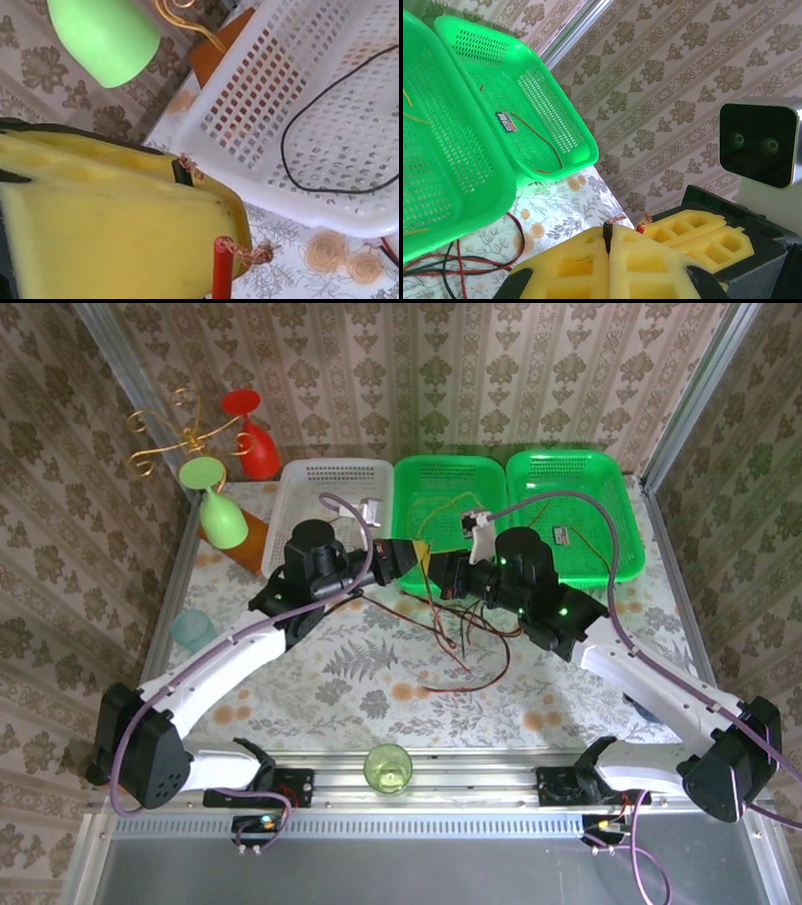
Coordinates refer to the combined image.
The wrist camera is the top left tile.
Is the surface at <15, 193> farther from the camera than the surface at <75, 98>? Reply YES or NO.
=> NO
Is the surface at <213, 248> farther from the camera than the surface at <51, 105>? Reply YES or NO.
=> NO
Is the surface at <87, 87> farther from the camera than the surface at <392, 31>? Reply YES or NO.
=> YES
